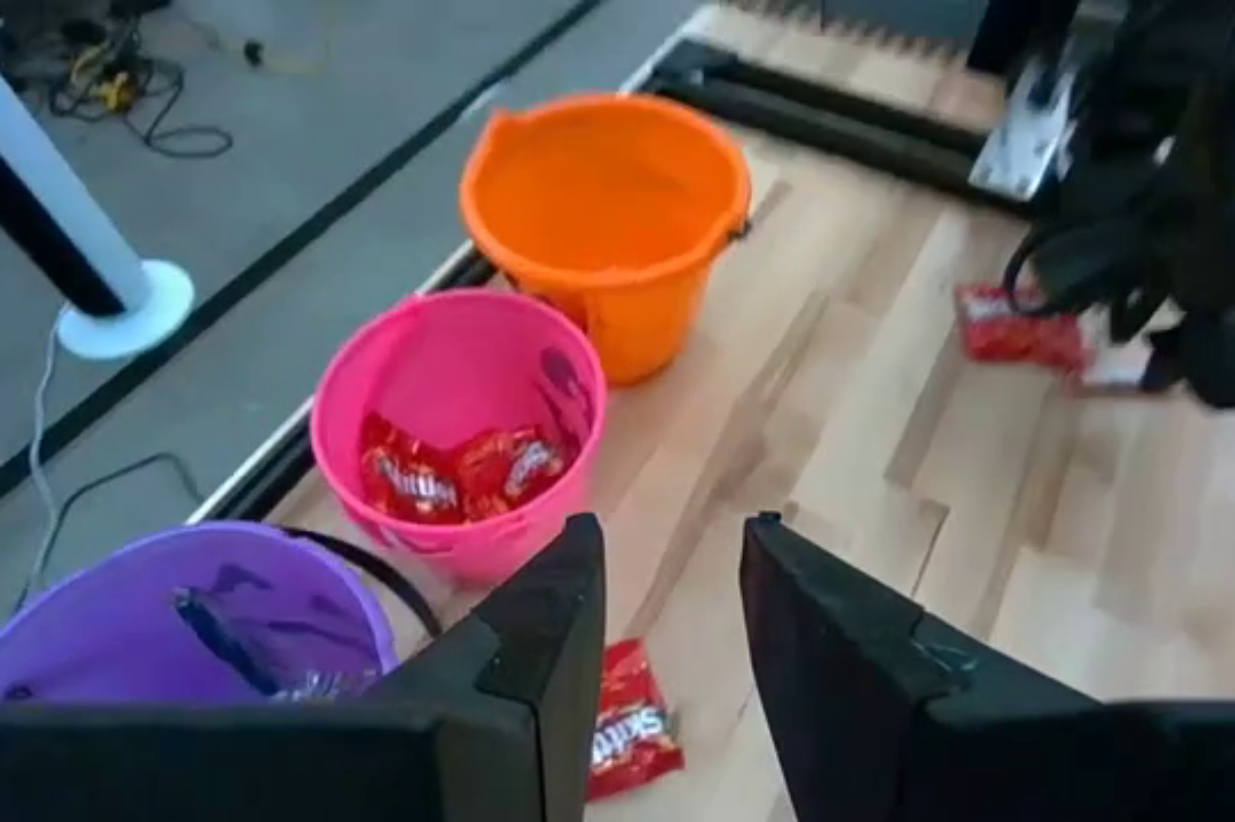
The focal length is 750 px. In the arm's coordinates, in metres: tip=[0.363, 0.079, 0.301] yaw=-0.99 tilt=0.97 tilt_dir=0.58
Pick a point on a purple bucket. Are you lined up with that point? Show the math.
Purple bucket: at (99, 644)
Spot straight below the gripper: below the picture
Gap right in the picture ≈ -0.233 m
Gap up in the picture ≈ 0.059 m
Picture right, in the arm's axes = (cos(yaw), sin(yaw)) = (cos(-0.99), sin(-0.99)) = (0.549, -0.836)
Picture up, in the arm's axes = (-sin(yaw), cos(yaw)) = (0.836, 0.549)
Move = gap right · picture right + gap up · picture up = -0.233 · (0.549, -0.836) + 0.059 · (0.836, 0.549) = (-0.079, 0.227) m
New position = tip + move = (0.363, 0.079) + (-0.079, 0.227) = (0.284, 0.306) m
Length of the move = √((-0.079)² + 0.227²) = 0.240 m
Lined up (within 0.02 m)? 0.240 ≥ 0.02, so no
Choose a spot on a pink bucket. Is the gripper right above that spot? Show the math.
Pink bucket: at (470, 362)
Spot straight below the gripper: below the picture
Gap right in the picture ≈ -0.094 m
Gap up in the picture ≈ 0.234 m
Picture right, in the arm's axes = (cos(yaw), sin(yaw)) = (cos(-0.99), sin(-0.99)) = (0.549, -0.836)
Picture up, in the arm's axes = (-sin(yaw), cos(yaw)) = (0.836, 0.549)
Move = gap right · picture right + gap up · picture up = -0.094 · (0.549, -0.836) + 0.234 · (0.836, 0.549) = (0.144, 0.207) m
New position = tip + move = (0.363, 0.079) + (0.144, 0.207) = (0.507, 0.286) m
Length of the move = √(0.144² + 0.207²) = 0.252 m
Lined up (within 0.02 m)? 0.252 ≥ 0.02, so no
